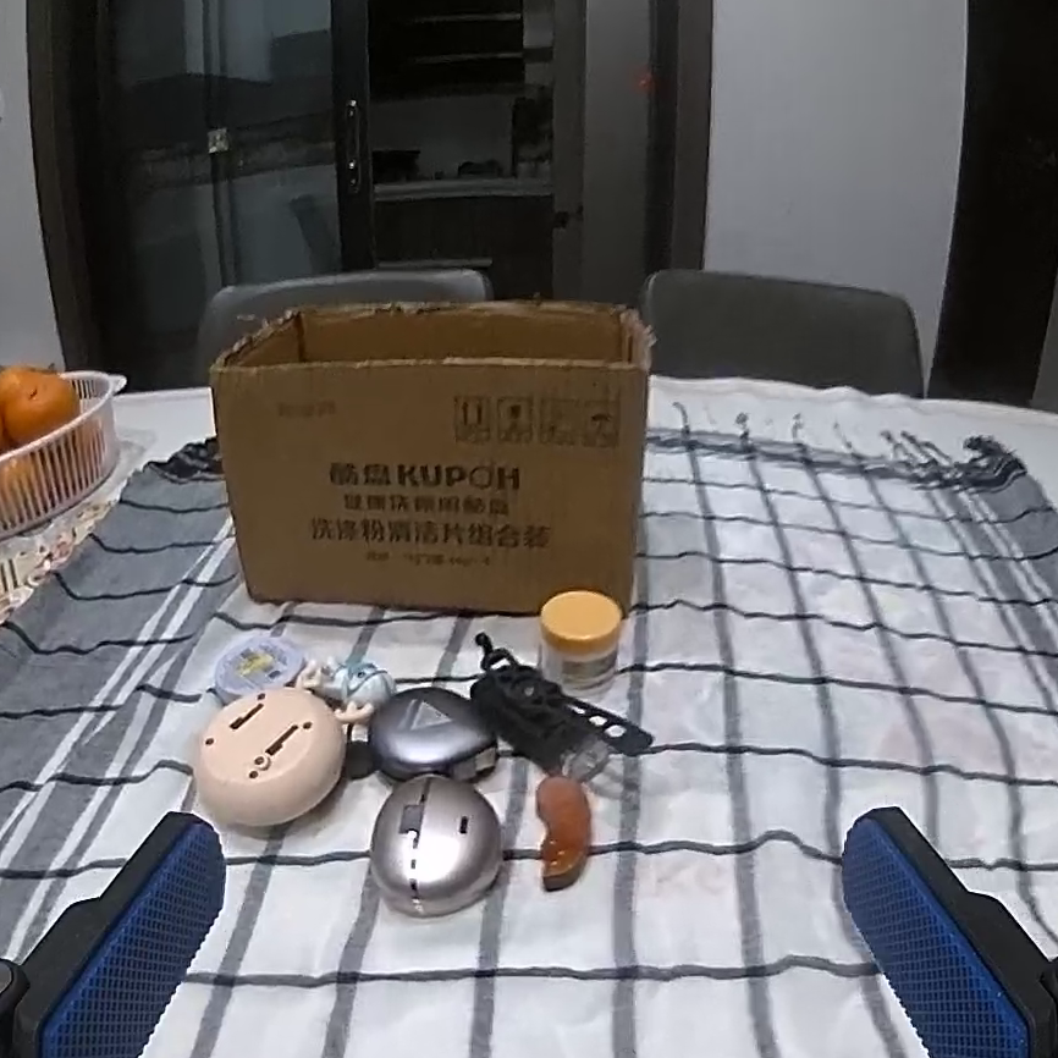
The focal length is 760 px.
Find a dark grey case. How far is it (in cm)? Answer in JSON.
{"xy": [425, 734], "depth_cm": 32.4}
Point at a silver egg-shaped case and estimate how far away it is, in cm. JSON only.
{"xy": [435, 844], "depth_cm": 27.5}
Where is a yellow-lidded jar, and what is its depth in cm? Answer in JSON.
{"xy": [578, 634], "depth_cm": 36.5}
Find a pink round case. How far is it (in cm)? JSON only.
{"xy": [266, 756], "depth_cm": 30.1}
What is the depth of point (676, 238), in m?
1.450
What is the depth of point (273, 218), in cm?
153.7
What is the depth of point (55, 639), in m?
0.418
